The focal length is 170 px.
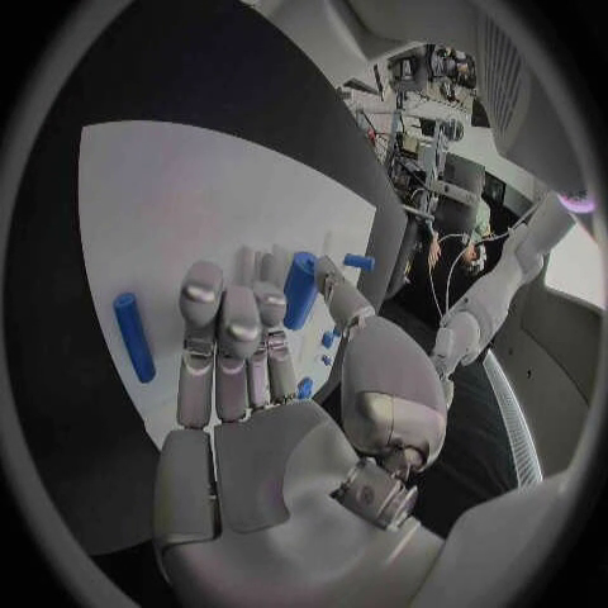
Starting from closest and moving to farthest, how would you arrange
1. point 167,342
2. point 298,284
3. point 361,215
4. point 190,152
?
1. point 190,152
2. point 167,342
3. point 298,284
4. point 361,215

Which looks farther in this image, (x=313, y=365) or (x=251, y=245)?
(x=313, y=365)

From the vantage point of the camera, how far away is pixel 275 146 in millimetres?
113

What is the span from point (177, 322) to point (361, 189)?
0.272m

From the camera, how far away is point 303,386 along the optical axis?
308 mm

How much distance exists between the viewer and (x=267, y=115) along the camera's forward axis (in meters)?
0.097

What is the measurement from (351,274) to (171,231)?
0.282m

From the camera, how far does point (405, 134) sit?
87.7cm

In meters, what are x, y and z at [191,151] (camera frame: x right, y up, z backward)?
(-0.066, 0.074, -0.075)

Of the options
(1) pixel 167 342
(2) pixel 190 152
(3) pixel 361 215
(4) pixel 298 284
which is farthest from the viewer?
(3) pixel 361 215

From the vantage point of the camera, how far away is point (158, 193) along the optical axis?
0.071m

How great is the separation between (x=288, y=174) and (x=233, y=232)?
0.208 feet

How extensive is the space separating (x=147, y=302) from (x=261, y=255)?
0.096 metres

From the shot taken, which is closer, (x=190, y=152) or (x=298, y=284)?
(x=190, y=152)

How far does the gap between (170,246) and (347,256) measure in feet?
0.747

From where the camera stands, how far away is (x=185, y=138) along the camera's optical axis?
0.069 m

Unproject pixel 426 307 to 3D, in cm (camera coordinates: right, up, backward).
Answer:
(215.1, -5.8, -241.7)

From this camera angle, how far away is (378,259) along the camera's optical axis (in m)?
0.420

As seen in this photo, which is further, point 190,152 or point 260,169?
point 260,169

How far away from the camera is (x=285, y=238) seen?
15.9 centimetres

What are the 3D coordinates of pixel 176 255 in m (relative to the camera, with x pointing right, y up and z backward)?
(-0.081, 0.025, -0.094)

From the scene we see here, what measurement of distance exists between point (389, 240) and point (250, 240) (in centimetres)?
45.5

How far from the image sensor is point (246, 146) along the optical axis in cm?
9.8
